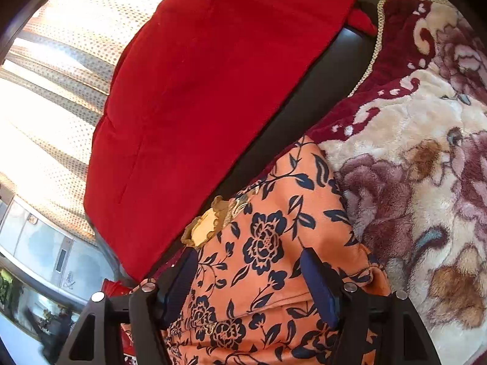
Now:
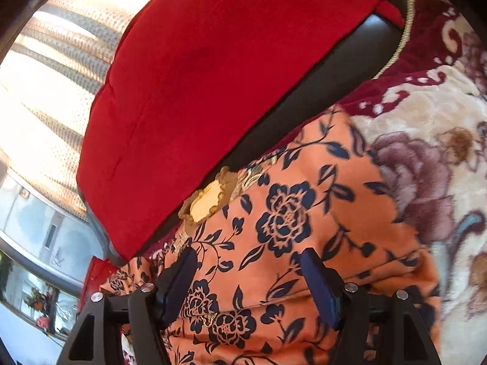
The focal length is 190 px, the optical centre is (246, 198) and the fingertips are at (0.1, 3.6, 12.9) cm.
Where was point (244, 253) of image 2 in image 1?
[234, 272]
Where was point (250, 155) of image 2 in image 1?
[243, 179]
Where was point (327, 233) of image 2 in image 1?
[294, 255]
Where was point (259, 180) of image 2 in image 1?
[245, 209]
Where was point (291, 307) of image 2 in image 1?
[270, 315]
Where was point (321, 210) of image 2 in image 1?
[291, 235]
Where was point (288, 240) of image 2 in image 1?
[267, 261]
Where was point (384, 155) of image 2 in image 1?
[349, 179]
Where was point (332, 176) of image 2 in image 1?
[298, 206]
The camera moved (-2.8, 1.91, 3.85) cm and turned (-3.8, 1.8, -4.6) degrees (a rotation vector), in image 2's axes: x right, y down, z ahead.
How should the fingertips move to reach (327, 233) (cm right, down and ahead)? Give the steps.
Match in image 1: (294, 255)
Lens distortion: too large to triangulate
Depth by eye ≈ 14.4 cm
Right of the camera ≈ 6.6 cm
Down from the camera ≈ 2.9 cm
From the fingertips = (right, down, depth) - fingertips = (6.6, 2.9, 14.4) - (0.1, 3.6, 12.9) = (6.5, -0.7, 1.5) cm
Would closing now pinch that exact spot? no
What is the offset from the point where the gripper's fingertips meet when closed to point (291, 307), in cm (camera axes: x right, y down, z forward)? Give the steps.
Match in image 1: (270, 315)
Lens distortion: too large to triangulate
Depth by eye ≈ 13.7 cm
Right of the camera ≈ 3.8 cm
Down from the camera ≈ 9.2 cm
From the fingertips = (right, down, depth) - fingertips = (3.8, 9.2, 13.7) - (0.1, 3.6, 12.9) = (3.7, 5.6, 0.8) cm
Would closing now pinch that exact spot? no
